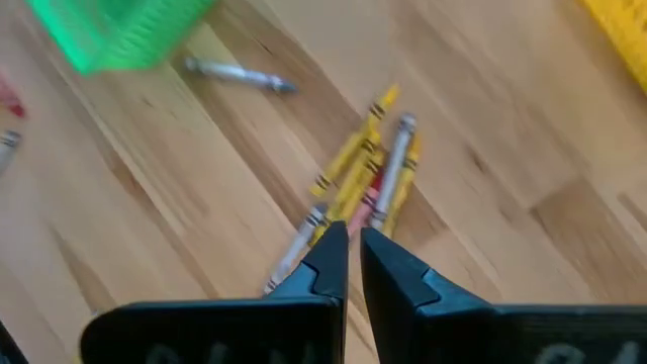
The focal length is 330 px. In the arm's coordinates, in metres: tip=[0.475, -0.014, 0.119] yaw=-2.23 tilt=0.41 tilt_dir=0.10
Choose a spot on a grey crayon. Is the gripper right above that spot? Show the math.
Grey crayon: pixel (229, 72)
Going straight down, the gripper lands at: (394, 198)
Offset right in the image ≈ -0.123 m
Offset up in the image ≈ 0.092 m
Image right, in the arm's axes = (cos(yaw), sin(yaw)) = (cos(-2.23), sin(-2.23)) = (-0.612, -0.790)
Image up, in the arm's axes = (-sin(yaw), cos(yaw)) = (0.790, -0.612)
Move = offset right × image right + offset up × image up = -0.123 × (-0.612, -0.790) + 0.092 × (0.790, -0.612) = (0.148, 0.041) m
New position = tip + move = (0.475, -0.014) + (0.148, 0.041) = (0.623, 0.027) m
Length of the move = √(0.148² + 0.041²) = 0.154 m
Lined up (within 0.02 m)? 0.154 ≥ 0.02, so no
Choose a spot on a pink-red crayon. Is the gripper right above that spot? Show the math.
Pink-red crayon: pixel (367, 205)
Going straight down, the gripper lands at: (394, 198)
Offset right in the image ≈ -0.019 m
Offset up in the image ≈ -0.005 m
Image right, in the arm's axes = (cos(yaw), sin(yaw)) = (cos(-2.23), sin(-2.23)) = (-0.612, -0.790)
Image up, in the arm's axes = (-sin(yaw), cos(yaw)) = (0.790, -0.612)
Move = offset right × image right + offset up × image up = -0.019 × (-0.612, -0.790) + (-0.005) × (0.790, -0.612) = (0.008, 0.018) m
New position = tip + move = (0.475, -0.014) + (0.008, 0.018) = (0.483, 0.004) m
Length of the move = √(0.008² + 0.018²) = 0.01970 m
Lined up (within 0.02 m)? 0.01970 < 0.02, so yes
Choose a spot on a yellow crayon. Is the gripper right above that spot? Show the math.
Yellow crayon: pixel (380, 106)
Going straight down, the gripper lands at: (394, 198)
Offset right in the image ≈ -0.010 m
Offset up in the image ≈ 0.062 m
Image right, in the arm's axes = (cos(yaw), sin(yaw)) = (cos(-2.23), sin(-2.23)) = (-0.612, -0.790)
Image up, in the arm's axes = (-sin(yaw), cos(yaw)) = (0.790, -0.612)
Move = offset right × image right + offset up × image up = -0.010 × (-0.612, -0.790) + 0.062 × (0.790, -0.612) = (0.055, -0.030) m
New position = tip + move = (0.475, -0.014) + (0.055, -0.030) = (0.530, -0.044) m
Length of the move = √(0.055² + (-0.030)²) = 0.063 m
Lined up (within 0.02 m)? 0.063 ≥ 0.02, so no
